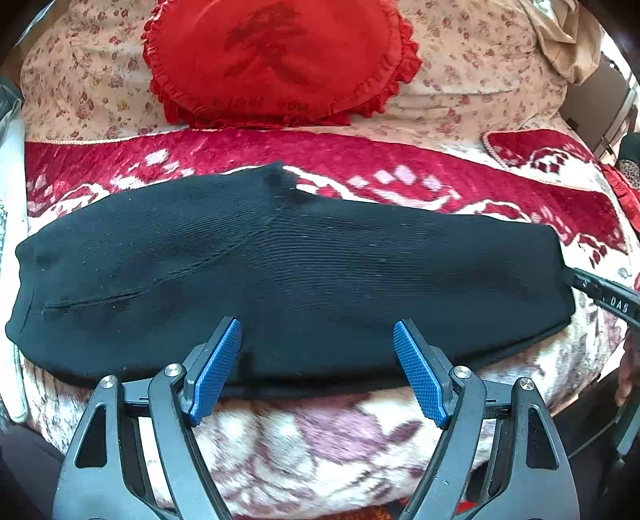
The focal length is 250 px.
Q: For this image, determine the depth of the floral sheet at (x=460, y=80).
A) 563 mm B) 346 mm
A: B
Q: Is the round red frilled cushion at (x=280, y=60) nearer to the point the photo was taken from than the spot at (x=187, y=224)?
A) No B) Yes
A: A
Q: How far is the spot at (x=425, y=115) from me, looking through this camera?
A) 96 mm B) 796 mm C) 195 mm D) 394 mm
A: D
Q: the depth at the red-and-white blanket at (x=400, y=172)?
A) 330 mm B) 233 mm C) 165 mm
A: B
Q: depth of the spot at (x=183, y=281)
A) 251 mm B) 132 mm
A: B
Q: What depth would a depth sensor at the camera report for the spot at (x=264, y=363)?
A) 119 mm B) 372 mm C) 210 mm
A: A
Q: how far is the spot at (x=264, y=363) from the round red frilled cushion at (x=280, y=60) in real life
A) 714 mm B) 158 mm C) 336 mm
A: C
